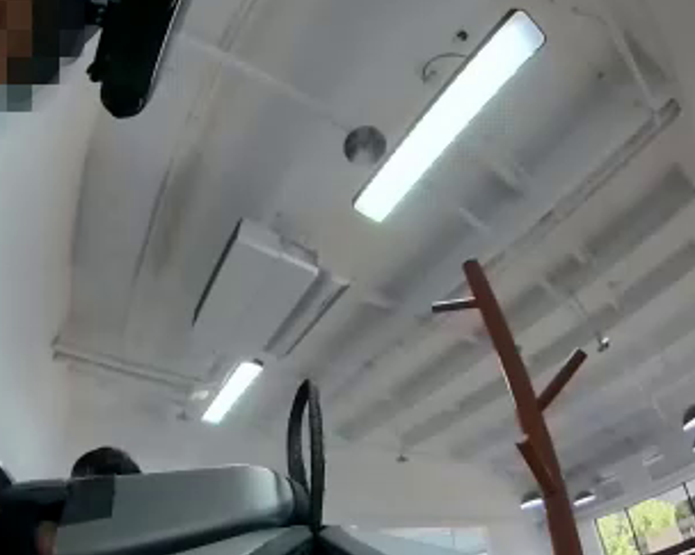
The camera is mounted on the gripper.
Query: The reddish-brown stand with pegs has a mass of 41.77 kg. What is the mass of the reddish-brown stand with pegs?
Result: 41.77 kg
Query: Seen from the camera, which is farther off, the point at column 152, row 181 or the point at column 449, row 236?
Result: The point at column 449, row 236 is further.
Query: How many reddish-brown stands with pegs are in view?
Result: One
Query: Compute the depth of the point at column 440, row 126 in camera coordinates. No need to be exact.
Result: Maybe 1.5 metres.
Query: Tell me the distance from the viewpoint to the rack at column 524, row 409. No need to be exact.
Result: Looks like 0.4 metres.
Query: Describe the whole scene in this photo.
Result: The view looks up at a pale ceiling with beams, pipes, lit rectangular lights and a boxy white unit. A reddish-brown stand with short pegs rises on the right, and a gray object with a dark loop sits at the bottom. A bit of window with greenery outside shows in the lower right corner.
